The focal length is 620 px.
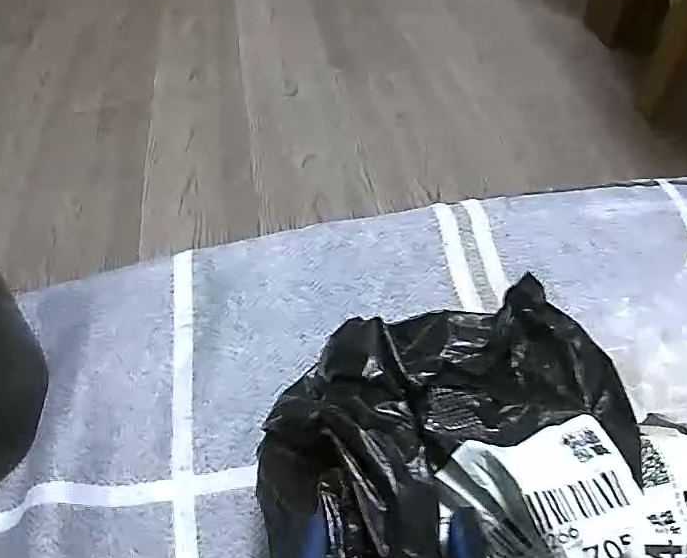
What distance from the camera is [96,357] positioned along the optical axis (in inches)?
8.73

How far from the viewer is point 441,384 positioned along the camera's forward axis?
0.431ft

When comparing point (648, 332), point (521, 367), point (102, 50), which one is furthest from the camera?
point (102, 50)

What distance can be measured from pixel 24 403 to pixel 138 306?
6.3 cm

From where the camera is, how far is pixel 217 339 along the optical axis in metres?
0.230

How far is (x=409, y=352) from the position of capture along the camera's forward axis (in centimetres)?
13.6

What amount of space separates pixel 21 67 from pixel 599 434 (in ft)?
3.264

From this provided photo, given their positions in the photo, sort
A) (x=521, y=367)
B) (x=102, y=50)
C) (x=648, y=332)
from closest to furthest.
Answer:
(x=521, y=367)
(x=648, y=332)
(x=102, y=50)

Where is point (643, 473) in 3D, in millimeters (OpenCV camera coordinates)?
(67, 42, 122)

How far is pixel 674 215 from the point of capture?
0.929ft

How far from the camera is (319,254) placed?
25.7 cm

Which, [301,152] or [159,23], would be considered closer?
[301,152]

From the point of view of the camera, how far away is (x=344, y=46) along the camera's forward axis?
0.831 m

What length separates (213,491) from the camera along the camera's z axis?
0.631 feet

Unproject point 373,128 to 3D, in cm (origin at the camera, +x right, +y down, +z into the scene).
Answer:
(3.3, -17.5, 69.9)

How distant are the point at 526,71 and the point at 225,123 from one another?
416mm

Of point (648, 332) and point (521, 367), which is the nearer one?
point (521, 367)

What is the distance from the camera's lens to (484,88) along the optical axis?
76.9 cm

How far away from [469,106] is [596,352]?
2.100 feet

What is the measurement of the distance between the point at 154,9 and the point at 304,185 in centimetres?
55.3

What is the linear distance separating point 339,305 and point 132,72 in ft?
2.303

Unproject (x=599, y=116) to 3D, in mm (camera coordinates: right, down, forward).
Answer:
(329, -224, 745)

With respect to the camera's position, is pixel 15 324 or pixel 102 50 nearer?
pixel 15 324
